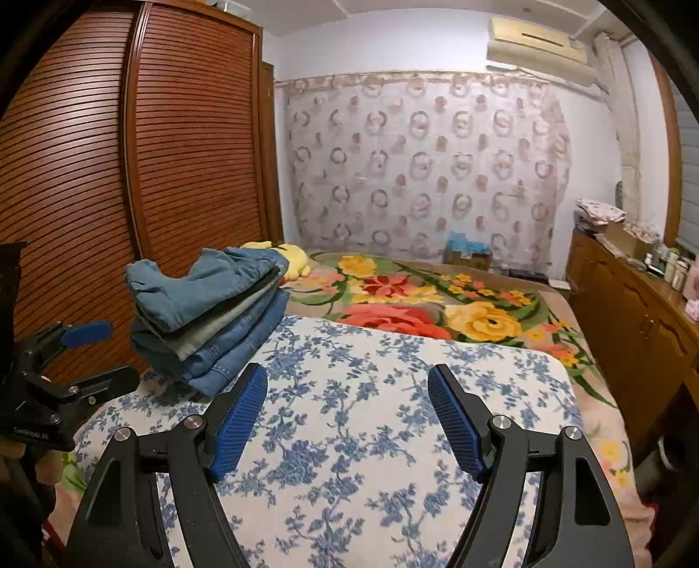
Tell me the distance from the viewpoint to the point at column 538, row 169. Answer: 57.7 inches
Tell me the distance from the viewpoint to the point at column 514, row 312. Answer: 42.5 inches
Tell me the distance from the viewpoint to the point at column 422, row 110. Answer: 63.2 inches
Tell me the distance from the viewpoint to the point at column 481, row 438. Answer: 3.1 inches
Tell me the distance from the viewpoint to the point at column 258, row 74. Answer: 38.5 inches
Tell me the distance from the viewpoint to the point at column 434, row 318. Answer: 41.4 inches
